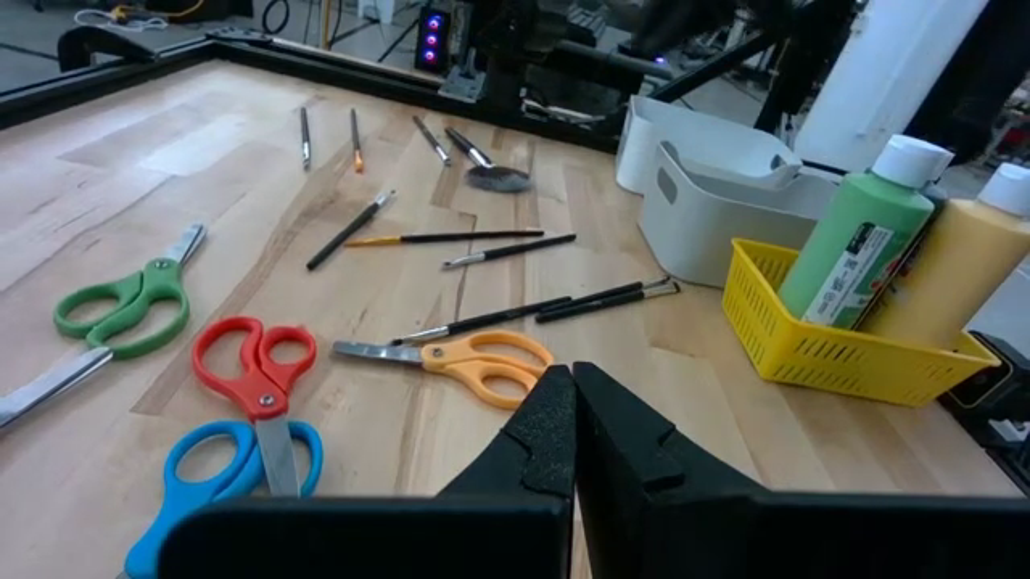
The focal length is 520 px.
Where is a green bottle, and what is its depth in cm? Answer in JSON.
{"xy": [877, 214], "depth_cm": 29.5}
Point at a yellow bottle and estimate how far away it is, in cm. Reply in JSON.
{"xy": [974, 250], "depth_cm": 29.8}
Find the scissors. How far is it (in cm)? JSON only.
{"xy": [456, 359], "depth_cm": 29.1}
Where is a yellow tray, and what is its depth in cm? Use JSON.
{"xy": [839, 361], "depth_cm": 33.2}
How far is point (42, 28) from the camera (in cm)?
329.8
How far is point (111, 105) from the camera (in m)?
0.48
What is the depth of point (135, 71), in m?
0.53
